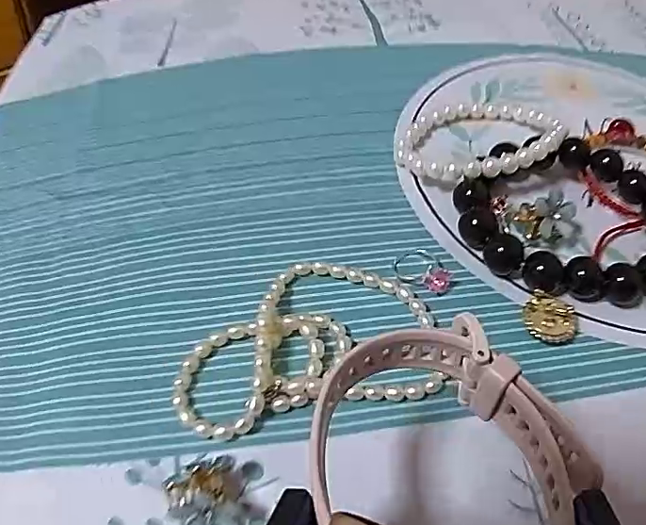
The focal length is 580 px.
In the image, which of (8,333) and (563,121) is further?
(563,121)

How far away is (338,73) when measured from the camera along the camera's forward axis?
0.297 m

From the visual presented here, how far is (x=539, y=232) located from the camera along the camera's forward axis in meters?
0.210

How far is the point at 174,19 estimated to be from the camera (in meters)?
0.359

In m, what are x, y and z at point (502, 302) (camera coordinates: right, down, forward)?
(0.062, 0.013, 0.195)

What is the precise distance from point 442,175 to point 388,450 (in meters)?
0.113

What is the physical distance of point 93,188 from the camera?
24.9 centimetres

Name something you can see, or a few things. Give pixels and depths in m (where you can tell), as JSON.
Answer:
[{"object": "black bead bracelet", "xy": [560, 218]}, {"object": "tablecloth", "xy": [109, 189], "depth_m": 0.247}, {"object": "pearl necklace", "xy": [270, 361]}, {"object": "white pearl bracelet", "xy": [476, 143]}, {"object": "small brooch", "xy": [209, 483], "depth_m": 0.147}, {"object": "gold pendant", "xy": [548, 318], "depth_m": 0.184}]

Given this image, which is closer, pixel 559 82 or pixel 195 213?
pixel 195 213

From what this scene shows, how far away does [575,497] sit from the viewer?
0.104 meters

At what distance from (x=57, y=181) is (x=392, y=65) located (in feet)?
0.589

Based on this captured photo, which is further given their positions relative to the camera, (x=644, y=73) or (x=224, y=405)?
(x=644, y=73)

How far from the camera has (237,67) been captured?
307 mm

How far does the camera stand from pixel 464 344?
0.132m

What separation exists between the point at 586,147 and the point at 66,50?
1.072 ft

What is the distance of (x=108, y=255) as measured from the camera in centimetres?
22.1

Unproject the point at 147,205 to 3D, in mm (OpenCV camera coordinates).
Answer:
(-75, -26, 238)

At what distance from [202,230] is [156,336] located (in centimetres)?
4.9
